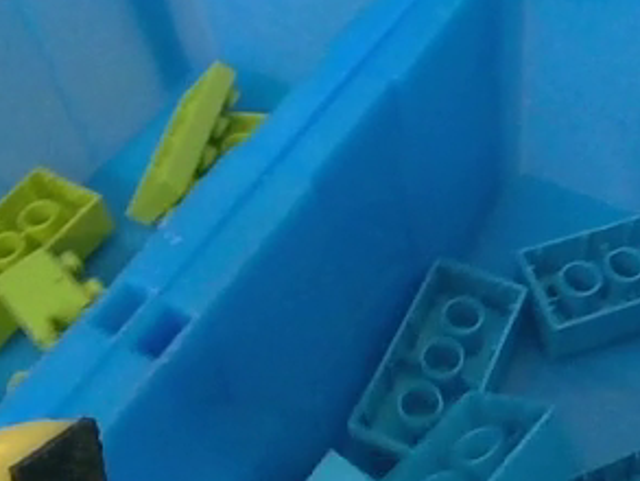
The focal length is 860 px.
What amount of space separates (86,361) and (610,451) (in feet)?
0.517

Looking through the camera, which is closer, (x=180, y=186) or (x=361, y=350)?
(x=361, y=350)

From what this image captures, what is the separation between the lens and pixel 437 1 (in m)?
0.224

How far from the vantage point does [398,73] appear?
0.210m

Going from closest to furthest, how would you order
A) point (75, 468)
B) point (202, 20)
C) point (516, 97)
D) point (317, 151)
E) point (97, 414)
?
point (75, 468) → point (97, 414) → point (317, 151) → point (516, 97) → point (202, 20)

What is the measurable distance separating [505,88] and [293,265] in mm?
109

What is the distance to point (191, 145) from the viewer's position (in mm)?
326

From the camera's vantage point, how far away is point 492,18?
0.242m

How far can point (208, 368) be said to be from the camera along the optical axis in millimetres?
187

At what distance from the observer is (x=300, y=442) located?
0.797 feet

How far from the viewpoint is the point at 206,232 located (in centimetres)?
18.7

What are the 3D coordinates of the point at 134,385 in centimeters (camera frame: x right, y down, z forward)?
(-3.4, 2.7, 16.8)

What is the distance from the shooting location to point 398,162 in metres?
0.228

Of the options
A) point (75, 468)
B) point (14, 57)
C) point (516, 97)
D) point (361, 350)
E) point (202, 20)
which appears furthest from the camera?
point (202, 20)

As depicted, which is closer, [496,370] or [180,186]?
[496,370]

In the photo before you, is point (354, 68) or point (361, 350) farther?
point (361, 350)

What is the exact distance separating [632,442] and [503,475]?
0.179 ft

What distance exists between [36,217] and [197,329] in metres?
0.164

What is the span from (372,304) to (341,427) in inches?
1.60

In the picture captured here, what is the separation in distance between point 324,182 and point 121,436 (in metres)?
0.069

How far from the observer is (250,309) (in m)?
0.191

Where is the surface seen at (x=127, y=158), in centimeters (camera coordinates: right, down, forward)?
(-7.7, -3.4, 35.8)

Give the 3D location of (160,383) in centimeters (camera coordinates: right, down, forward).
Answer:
(-3.0, 2.7, 17.3)
